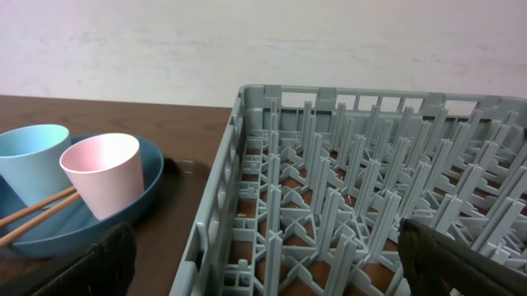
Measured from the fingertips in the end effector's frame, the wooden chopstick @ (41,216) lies 21 cm left, 10 cm down and 13 cm forward.
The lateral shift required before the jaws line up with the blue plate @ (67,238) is 17 cm left.
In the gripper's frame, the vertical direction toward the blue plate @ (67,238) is down.
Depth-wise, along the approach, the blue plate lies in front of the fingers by 11 cm.
